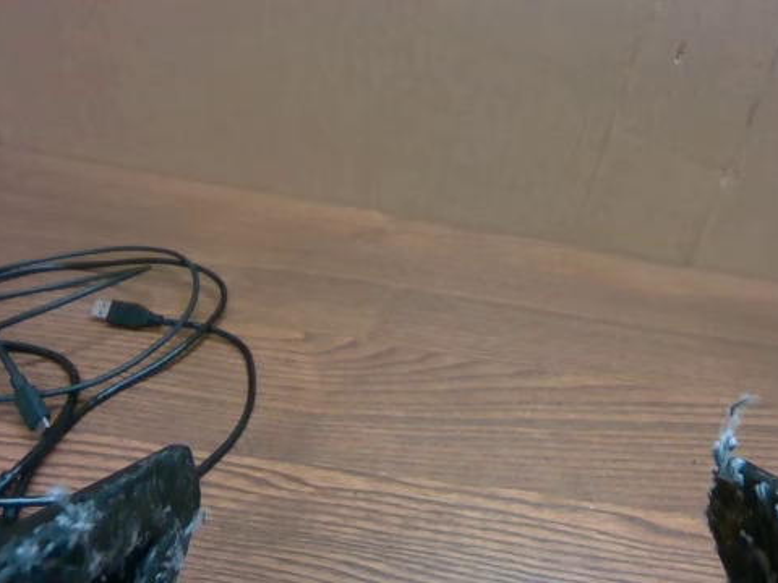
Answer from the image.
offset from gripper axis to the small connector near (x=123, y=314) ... 0.233 m to the left and 0.100 m down
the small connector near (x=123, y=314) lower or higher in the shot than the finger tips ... higher
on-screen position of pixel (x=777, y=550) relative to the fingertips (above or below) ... below
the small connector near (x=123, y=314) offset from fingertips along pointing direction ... 0.246 m
